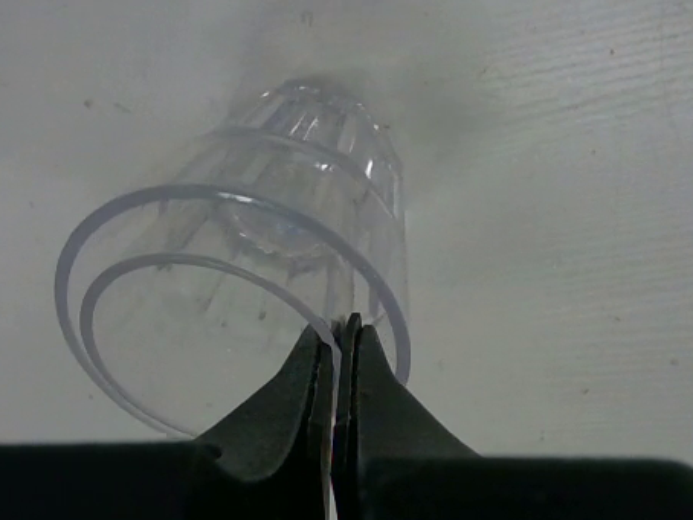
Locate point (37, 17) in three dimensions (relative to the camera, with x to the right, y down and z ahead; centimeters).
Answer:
(-10.0, -7.8, 19.6)

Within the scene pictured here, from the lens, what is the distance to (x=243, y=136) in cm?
19.9

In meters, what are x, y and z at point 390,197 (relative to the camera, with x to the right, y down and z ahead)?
(0.015, -0.022, 0.207)

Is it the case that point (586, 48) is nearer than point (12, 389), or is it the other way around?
point (586, 48)

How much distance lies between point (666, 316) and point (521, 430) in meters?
0.085

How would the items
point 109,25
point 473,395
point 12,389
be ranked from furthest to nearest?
1. point 12,389
2. point 473,395
3. point 109,25

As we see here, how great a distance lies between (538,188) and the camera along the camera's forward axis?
0.657ft

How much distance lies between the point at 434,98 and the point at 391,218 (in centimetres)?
4.4

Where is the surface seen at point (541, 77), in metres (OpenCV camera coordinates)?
(0.059, -0.056, 0.179)

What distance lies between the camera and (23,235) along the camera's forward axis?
0.250 metres

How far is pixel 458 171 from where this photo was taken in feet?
0.662

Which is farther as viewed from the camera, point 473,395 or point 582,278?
point 473,395

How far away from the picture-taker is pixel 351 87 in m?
0.192

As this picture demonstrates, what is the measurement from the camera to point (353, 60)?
186 mm

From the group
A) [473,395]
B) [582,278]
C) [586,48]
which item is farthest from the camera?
[473,395]

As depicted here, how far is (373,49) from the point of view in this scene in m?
0.183

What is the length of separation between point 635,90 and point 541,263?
0.068 m

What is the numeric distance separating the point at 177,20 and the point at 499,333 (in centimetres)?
16.3

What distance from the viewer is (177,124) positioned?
20.9cm

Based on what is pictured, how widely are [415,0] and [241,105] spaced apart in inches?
2.62

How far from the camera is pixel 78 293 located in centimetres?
26.2

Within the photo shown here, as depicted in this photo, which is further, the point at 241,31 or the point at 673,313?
the point at 673,313

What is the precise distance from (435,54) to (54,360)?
9.09 inches
